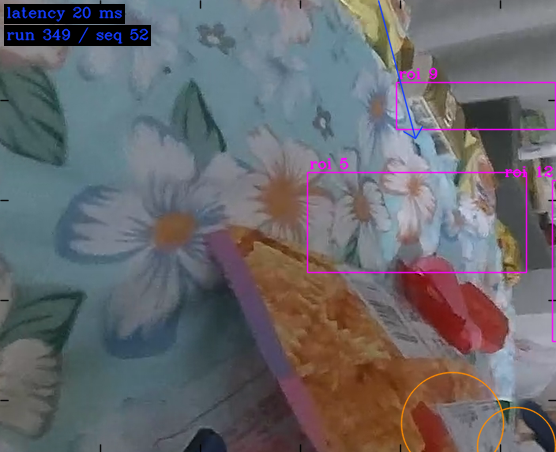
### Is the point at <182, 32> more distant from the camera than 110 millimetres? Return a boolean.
true

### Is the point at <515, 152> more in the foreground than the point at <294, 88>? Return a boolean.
false

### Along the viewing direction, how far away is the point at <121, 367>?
The camera is 131 millimetres from the point at <121, 367>.

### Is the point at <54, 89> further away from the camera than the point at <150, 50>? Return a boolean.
false

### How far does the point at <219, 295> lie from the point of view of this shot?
Approximately 166 millimetres.

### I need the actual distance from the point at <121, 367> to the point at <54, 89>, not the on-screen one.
Just about 81 millimetres.

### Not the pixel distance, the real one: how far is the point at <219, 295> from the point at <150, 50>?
88 millimetres or so.

